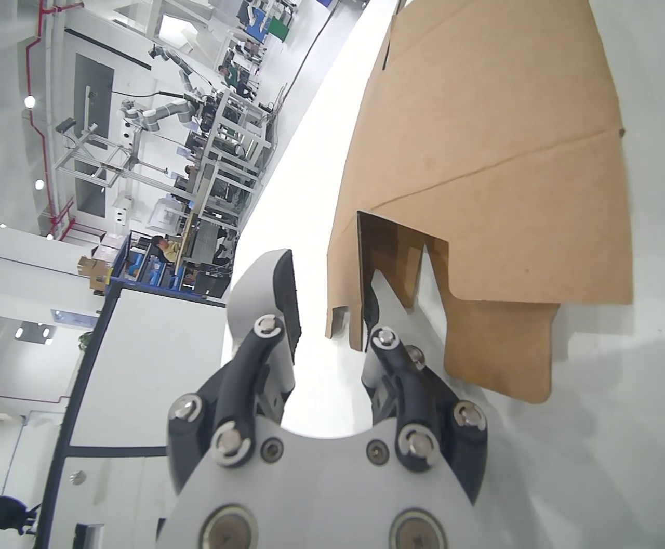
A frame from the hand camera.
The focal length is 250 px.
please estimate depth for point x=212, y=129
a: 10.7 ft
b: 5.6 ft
a: 10.7 ft

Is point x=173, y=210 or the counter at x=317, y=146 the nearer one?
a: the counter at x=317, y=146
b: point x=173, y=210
a: the counter at x=317, y=146

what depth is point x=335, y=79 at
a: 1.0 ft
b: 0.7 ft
a: 1.0 ft

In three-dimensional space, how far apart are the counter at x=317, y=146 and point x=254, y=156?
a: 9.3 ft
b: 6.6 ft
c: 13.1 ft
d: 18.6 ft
c: 13.1 ft

